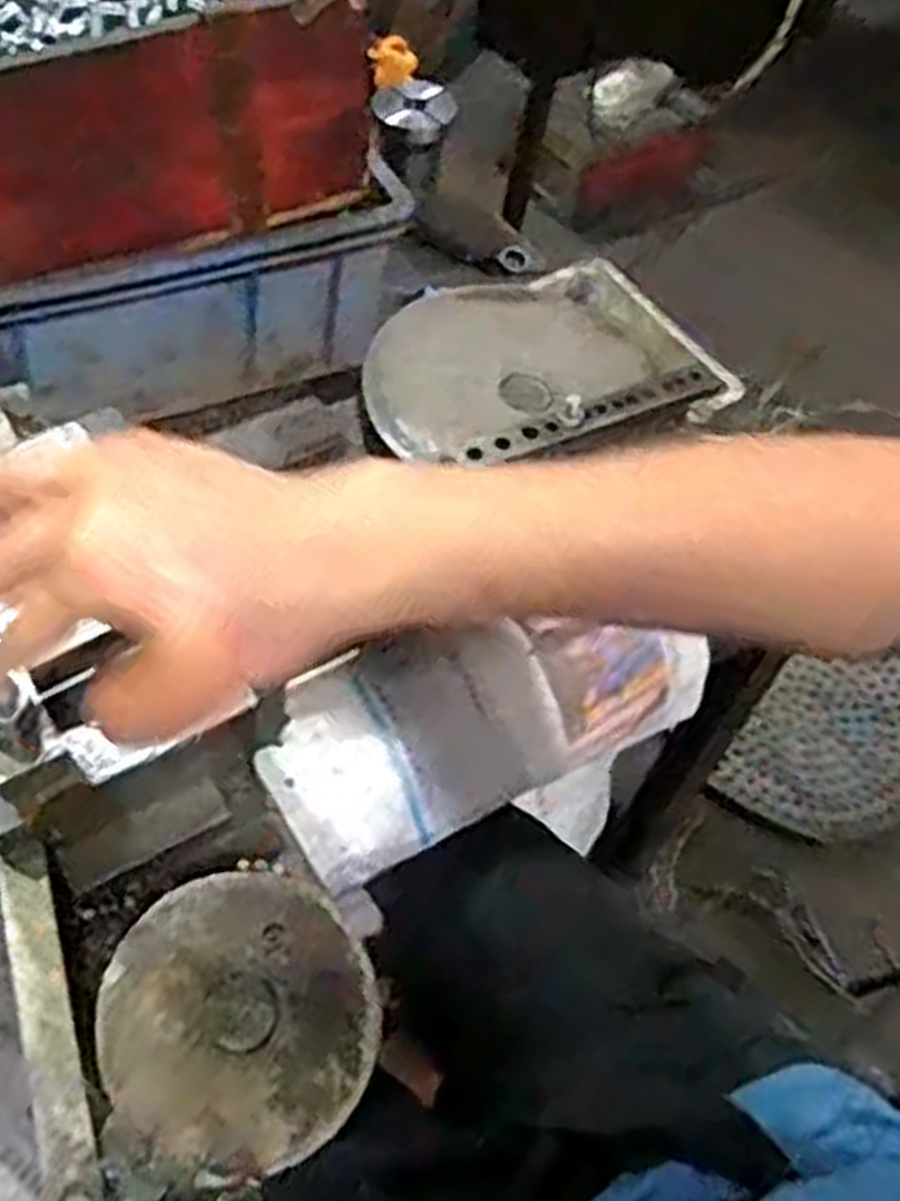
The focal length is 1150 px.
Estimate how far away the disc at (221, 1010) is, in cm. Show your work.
Edges: (238, 870), (238, 1187)
Physical span: about 11.3 cm
Apparent span = 1187 - 870 = 317 px
Depth = focal length * physical span / apparent span = 1150 * 11.3 / 317 = 41.0 cm
